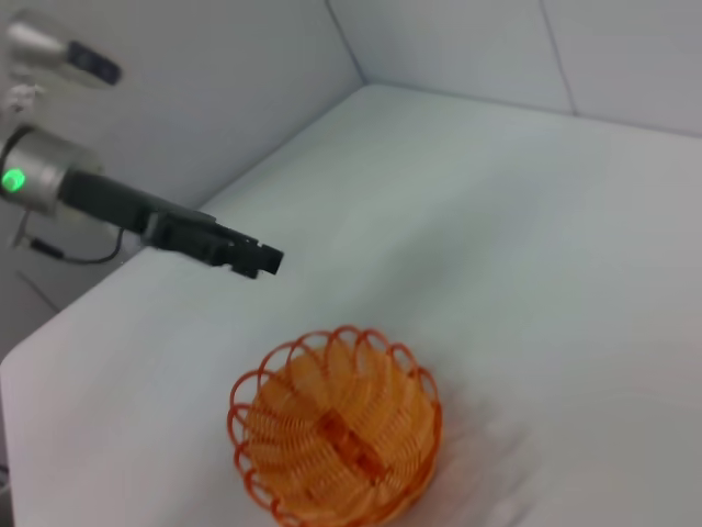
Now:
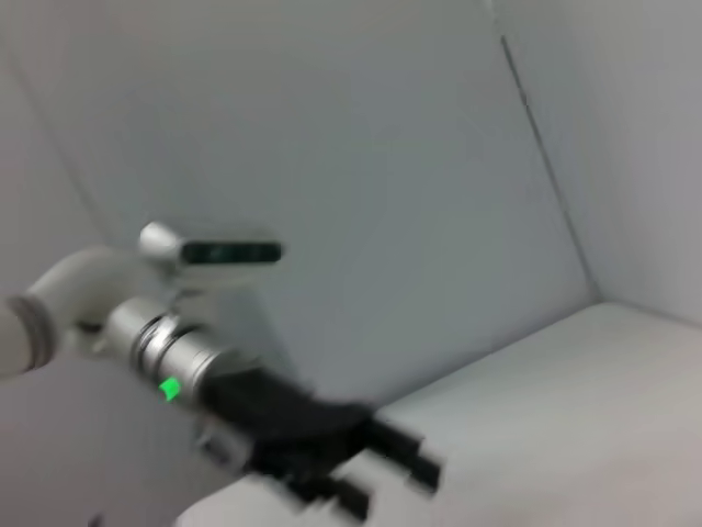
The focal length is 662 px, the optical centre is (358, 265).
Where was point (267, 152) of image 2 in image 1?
out of view
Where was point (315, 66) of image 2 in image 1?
out of view
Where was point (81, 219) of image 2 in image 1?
out of view
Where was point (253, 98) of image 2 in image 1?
out of view
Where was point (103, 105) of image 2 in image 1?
out of view
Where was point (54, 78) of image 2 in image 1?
out of view
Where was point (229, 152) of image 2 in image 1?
out of view
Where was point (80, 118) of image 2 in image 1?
out of view
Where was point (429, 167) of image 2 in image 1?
out of view
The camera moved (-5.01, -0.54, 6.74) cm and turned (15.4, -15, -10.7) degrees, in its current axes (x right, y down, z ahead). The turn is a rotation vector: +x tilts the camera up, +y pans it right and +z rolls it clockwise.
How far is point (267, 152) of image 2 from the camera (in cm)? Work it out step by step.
Same point in image 1: out of view, so can't triangulate
Depth by eye ≈ 76.4 cm
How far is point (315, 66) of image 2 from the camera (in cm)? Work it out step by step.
Same point in image 1: out of view, so can't triangulate
Depth by eye ≈ 76.3 cm
